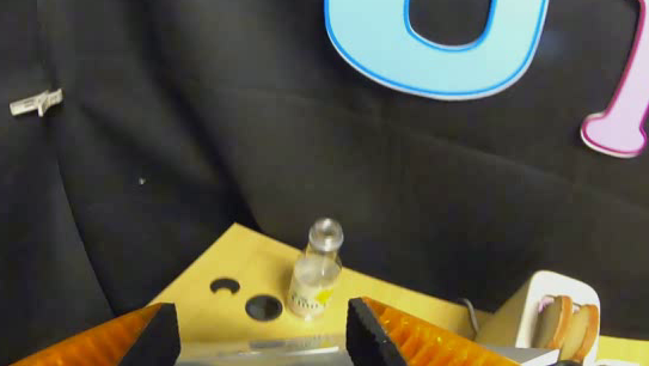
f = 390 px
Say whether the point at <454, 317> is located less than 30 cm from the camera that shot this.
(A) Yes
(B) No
(B)
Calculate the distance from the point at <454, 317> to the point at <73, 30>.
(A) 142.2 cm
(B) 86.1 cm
(B)
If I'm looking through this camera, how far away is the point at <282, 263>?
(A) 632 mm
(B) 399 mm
(A)
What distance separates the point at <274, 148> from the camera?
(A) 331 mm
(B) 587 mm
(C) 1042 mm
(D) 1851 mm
(B)
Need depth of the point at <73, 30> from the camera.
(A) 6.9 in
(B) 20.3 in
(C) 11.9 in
(B)
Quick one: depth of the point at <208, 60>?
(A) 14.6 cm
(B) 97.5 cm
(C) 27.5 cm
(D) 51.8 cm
(D)
